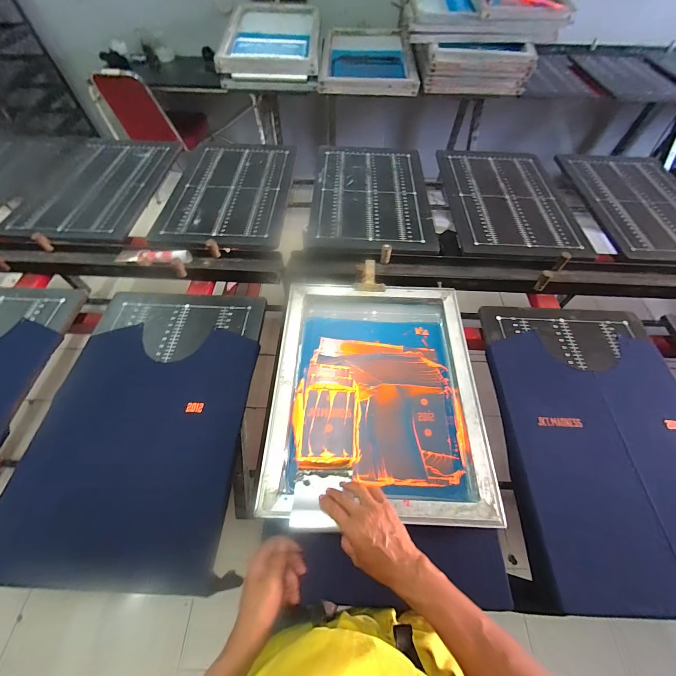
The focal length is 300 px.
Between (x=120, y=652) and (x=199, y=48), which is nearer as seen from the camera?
(x=120, y=652)

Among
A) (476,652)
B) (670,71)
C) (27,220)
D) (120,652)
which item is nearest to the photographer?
(476,652)

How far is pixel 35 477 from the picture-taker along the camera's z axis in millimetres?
537

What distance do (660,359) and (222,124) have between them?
2.38m

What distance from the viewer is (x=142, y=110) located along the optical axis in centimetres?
165.3

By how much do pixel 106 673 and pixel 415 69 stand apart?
2.75 meters

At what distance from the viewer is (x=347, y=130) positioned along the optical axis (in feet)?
7.14

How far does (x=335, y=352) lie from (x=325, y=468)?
0.25 metres

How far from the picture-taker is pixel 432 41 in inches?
48.30

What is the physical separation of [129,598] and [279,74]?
2303 mm

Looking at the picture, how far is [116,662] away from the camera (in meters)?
1.07

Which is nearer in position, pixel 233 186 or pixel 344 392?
pixel 344 392

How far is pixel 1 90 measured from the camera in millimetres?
1675

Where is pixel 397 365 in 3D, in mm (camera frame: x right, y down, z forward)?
(137, 63, 677)

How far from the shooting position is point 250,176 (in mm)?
1041

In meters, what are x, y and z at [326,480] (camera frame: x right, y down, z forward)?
(-0.020, 0.247, 0.511)

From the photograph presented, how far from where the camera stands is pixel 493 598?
476mm

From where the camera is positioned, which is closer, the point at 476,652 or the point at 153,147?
the point at 476,652

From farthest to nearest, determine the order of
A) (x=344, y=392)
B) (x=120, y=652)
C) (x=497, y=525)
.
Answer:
1. (x=120, y=652)
2. (x=344, y=392)
3. (x=497, y=525)

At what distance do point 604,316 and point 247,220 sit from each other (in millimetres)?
1024

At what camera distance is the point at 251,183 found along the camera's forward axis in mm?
1025

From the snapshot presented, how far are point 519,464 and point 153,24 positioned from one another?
266.3 centimetres

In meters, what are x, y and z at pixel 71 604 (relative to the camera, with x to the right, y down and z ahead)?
(-0.980, 0.981, 1.086)
